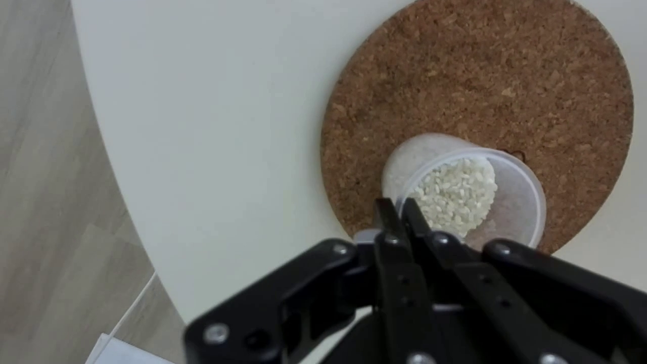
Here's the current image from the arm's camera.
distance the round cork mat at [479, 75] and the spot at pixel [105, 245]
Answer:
116 centimetres
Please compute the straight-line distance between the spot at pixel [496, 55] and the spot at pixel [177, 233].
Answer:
22 centimetres
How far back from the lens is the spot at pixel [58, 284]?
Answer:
111 centimetres
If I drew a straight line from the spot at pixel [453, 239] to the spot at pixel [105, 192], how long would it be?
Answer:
110 centimetres
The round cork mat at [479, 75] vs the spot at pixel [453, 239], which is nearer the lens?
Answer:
the spot at pixel [453, 239]
